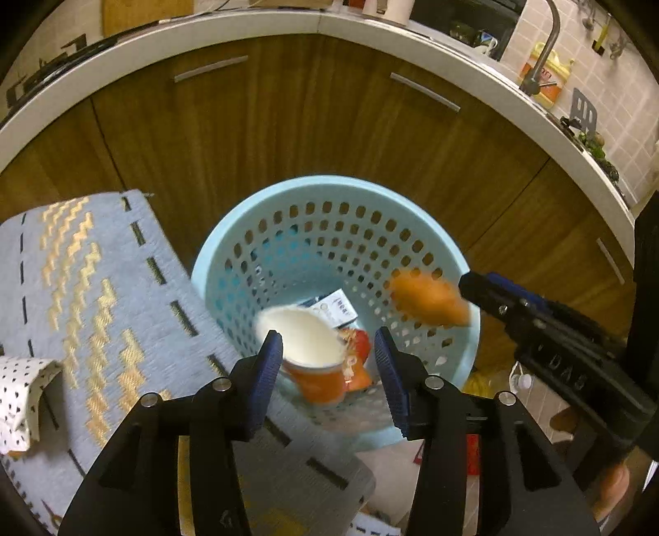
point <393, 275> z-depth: 13.5 in
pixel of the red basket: no red basket in view
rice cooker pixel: no rice cooker in this image
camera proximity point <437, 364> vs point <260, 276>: point <437, 364>
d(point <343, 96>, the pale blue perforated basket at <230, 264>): 17.8 in
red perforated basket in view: nope
